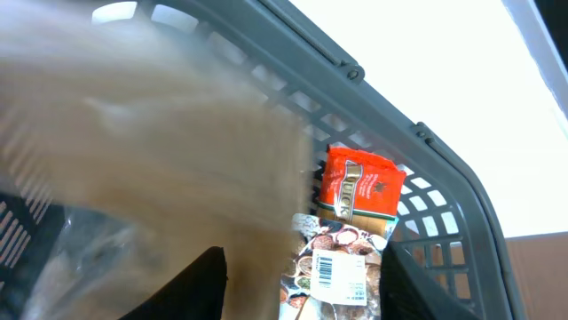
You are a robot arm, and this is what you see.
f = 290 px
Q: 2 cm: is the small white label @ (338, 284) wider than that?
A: yes
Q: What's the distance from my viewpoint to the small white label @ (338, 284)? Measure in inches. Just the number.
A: 9.5
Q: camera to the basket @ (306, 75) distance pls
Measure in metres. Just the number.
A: 0.214
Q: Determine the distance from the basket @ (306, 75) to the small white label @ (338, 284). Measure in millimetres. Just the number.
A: 172
